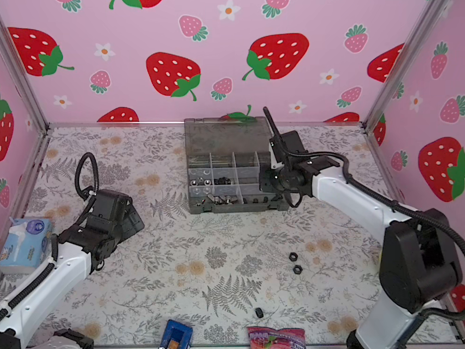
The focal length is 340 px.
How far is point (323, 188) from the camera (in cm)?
63.9
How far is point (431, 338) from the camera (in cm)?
80.0
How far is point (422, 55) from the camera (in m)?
1.001
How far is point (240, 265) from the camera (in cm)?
91.1
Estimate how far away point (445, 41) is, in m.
0.914
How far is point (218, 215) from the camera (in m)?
1.005
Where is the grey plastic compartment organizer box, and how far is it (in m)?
(211, 145), 1.170 m
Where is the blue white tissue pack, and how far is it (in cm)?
(23, 248), 86.7 cm
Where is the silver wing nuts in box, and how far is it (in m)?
(218, 201), 1.020 m
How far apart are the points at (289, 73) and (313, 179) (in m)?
0.566
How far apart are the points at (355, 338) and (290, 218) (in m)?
0.381
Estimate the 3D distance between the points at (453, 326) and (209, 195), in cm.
67.9
